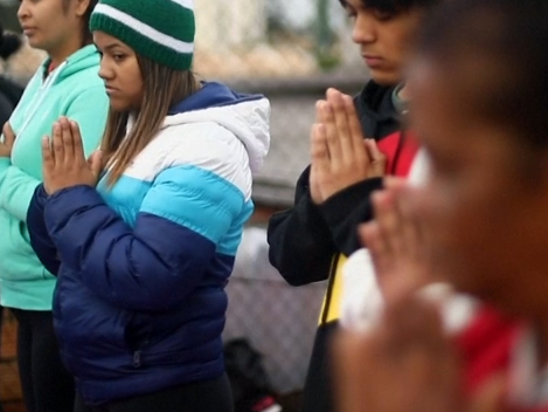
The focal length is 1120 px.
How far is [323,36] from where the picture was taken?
10.3 m

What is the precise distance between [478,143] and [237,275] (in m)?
4.25

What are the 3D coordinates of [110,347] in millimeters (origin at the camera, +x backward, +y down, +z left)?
(-2533, 315, 366)

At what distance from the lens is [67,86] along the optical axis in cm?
317

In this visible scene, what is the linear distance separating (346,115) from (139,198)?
975mm

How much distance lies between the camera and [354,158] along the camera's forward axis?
1.67m

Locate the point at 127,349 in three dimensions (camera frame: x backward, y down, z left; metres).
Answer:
(-2.54, 0.32, 0.33)

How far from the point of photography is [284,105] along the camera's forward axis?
14198mm

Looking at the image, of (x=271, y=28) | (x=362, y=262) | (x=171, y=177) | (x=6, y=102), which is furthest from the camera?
(x=271, y=28)

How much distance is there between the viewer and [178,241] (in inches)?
94.9

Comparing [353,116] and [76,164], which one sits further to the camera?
[76,164]

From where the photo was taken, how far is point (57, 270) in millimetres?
2865

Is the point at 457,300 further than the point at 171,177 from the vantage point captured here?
No

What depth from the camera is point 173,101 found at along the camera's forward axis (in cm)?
268

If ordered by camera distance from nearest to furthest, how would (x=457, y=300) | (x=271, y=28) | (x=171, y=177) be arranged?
(x=457, y=300), (x=171, y=177), (x=271, y=28)

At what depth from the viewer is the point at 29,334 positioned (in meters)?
3.30

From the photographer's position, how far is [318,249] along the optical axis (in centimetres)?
181

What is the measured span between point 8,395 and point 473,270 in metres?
4.11

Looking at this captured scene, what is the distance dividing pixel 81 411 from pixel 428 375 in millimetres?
1976

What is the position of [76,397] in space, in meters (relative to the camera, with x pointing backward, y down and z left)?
(-2.72, 0.46, 0.47)

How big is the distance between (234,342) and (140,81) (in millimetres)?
2414

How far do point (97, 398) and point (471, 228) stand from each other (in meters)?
1.90
